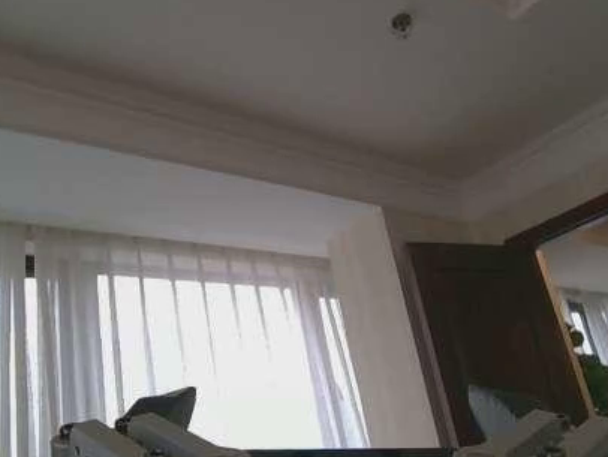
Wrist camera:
distance from camera to the spot at <337, 45> - 6.8 feet
distance from camera to the spot at <414, 2> - 6.3 feet
distance from camera to the spot at <574, 156> - 9.2 feet
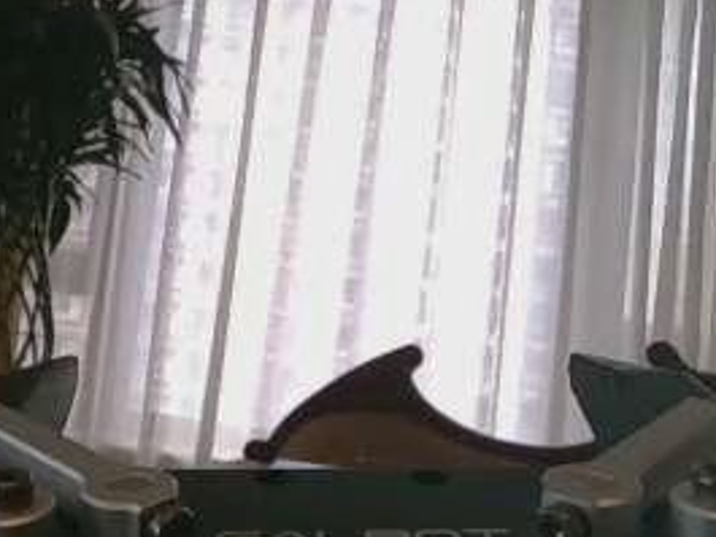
distance from camera to the spot at <106, 122> - 8.1 feet
distance from camera to the spot at <220, 236> - 10.0 feet
distance from camera to the spot at <87, 338> - 9.9 feet
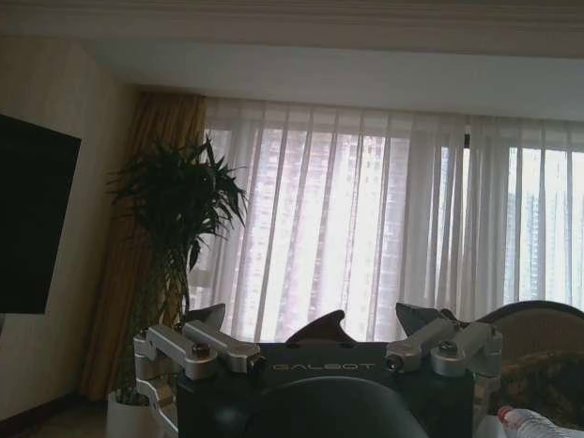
distance from camera to the spot at <354, 315> - 8.2 feet
distance from camera to the spot at <383, 66> - 6.7 feet
distance from camera to the spot at <118, 162> - 8.7 feet
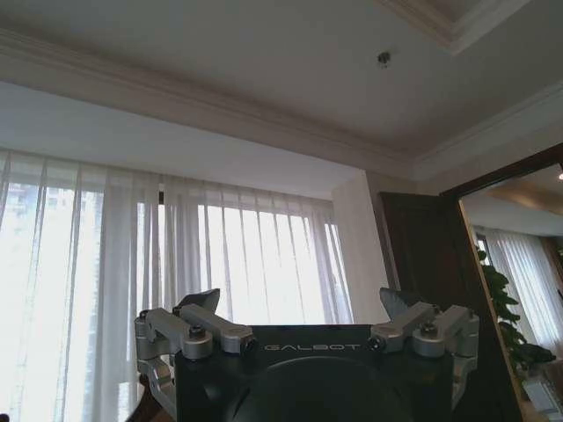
distance from camera to the spot at <369, 146> - 9.3 feet
distance from camera to the spot at <541, 134> - 7.8 feet
distance from camera to the spot at <48, 309> - 6.6 feet
